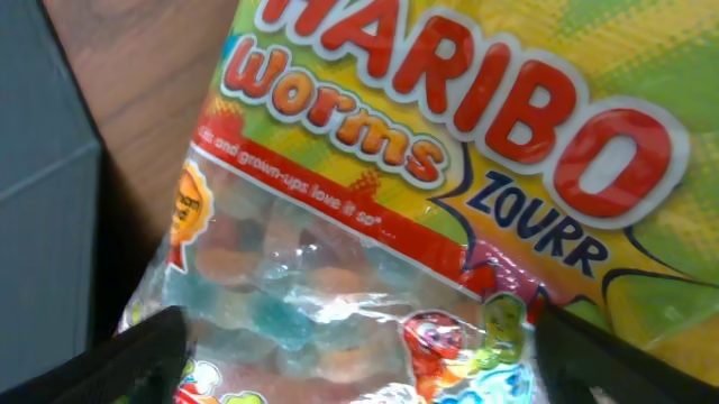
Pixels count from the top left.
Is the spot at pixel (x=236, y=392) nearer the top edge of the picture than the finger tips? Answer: no
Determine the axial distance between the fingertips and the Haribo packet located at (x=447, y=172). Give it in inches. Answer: 0.4 in
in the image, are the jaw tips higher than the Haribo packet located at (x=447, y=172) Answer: no
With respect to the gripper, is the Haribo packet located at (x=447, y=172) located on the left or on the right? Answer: right
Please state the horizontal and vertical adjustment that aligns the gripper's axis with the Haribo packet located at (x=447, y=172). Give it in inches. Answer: 0.9 in right, 1.6 in up
